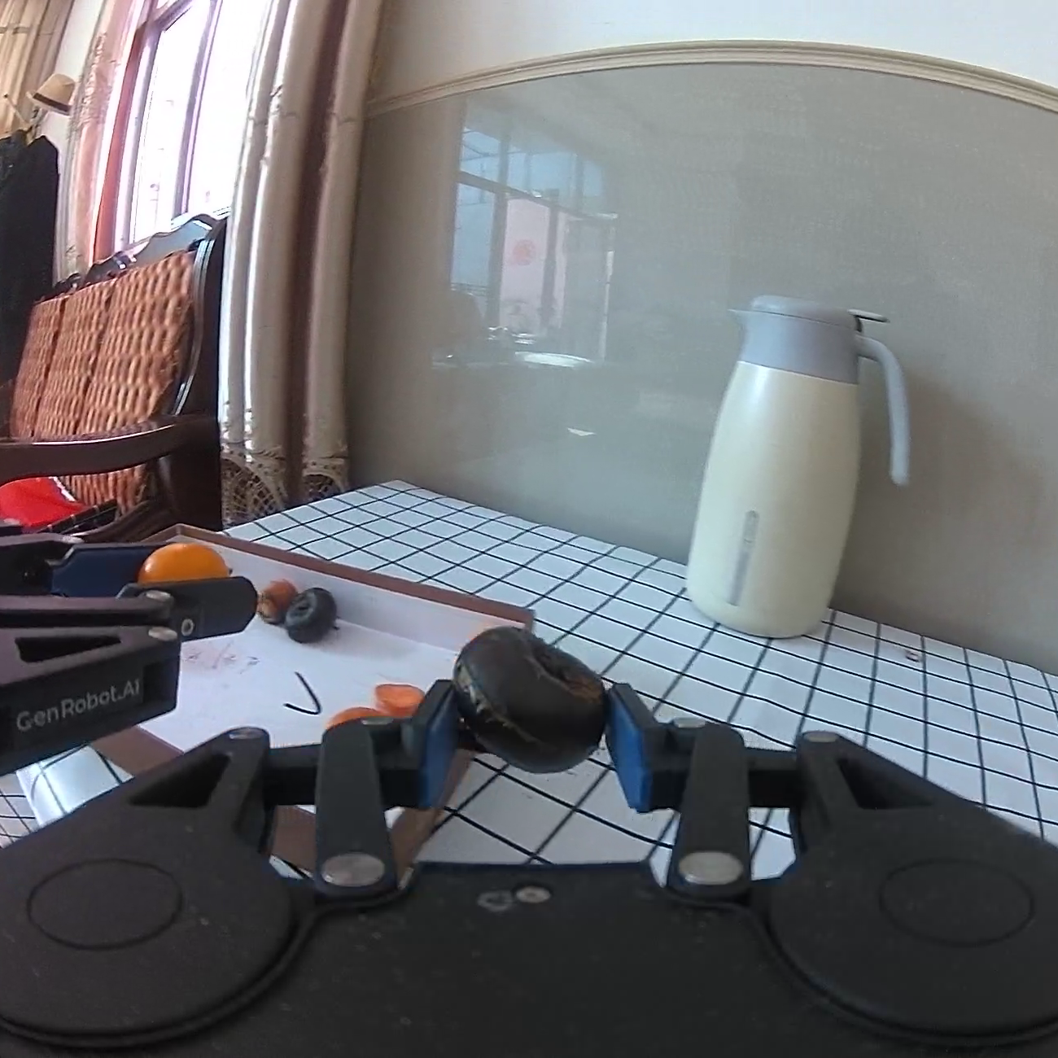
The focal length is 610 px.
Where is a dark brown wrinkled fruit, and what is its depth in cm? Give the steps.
Location: (532, 703)
Edge pixels: (456, 661), (598, 742)
Apparent size = √((598 - 456)² + (742 - 661)²) = 163 px
True size ≈ 3.7 cm
Depth = focal length · true size / apparent size = 610 · 3.7 / 163 = 13.8 cm
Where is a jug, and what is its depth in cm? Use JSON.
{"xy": [776, 501], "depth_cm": 43.9}
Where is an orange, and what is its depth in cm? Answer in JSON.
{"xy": [184, 560], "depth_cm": 17.5}
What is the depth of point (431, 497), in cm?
74.9
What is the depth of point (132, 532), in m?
0.807
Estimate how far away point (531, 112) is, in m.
0.588
